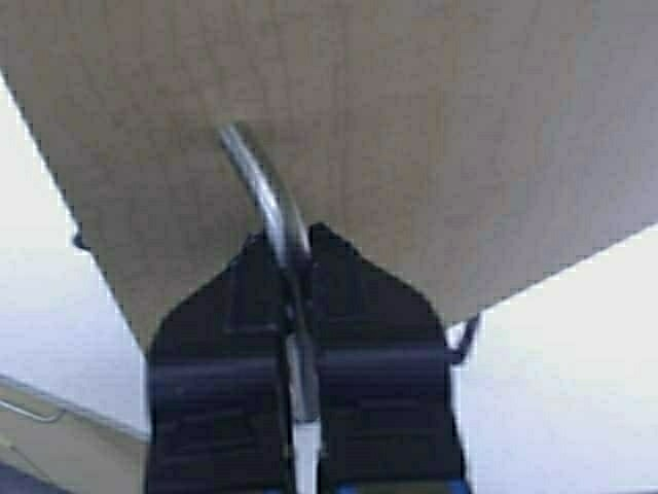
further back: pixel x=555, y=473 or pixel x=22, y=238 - Pixel x=22, y=238.
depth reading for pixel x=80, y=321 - 61 cm.
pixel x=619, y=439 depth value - 55 cm.
